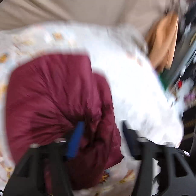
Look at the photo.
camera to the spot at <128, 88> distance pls around 36.8 centimetres
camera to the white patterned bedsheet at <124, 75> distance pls around 39.7 centimetres
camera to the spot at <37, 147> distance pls around 6.2 centimetres
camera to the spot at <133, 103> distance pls around 33.8 centimetres
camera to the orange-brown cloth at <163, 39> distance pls around 43.0 centimetres
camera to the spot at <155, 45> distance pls around 47.5 centimetres
